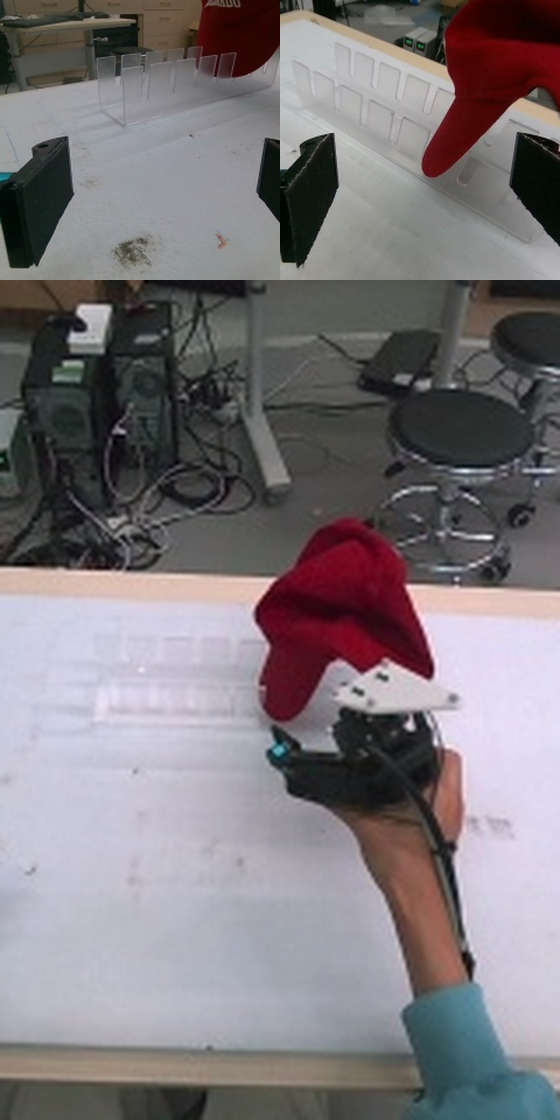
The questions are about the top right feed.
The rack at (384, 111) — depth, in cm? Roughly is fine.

23 centimetres

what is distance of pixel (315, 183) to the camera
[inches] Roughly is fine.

3 inches

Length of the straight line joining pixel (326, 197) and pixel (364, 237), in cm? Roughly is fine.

14 centimetres

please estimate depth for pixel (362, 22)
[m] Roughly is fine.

2.05 metres

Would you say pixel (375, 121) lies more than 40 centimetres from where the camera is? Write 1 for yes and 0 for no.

0

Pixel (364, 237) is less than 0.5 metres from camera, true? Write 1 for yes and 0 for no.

1

